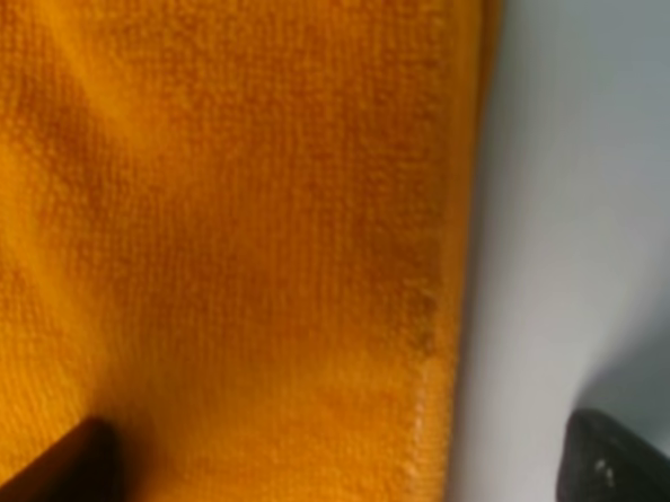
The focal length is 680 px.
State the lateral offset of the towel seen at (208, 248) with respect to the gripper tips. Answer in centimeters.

1.9 cm to the left

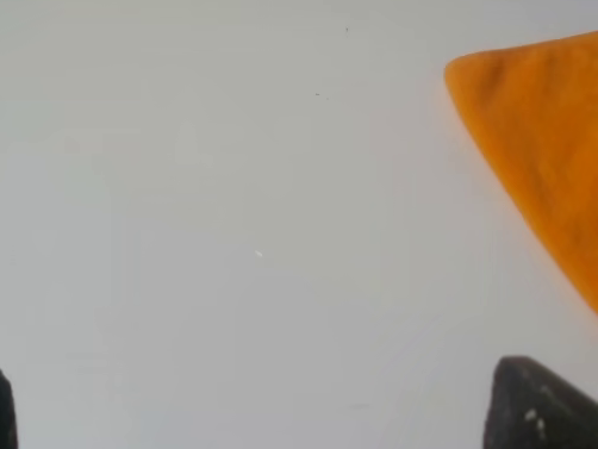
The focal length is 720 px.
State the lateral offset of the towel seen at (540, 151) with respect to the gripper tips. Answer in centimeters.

20.3 cm to the right

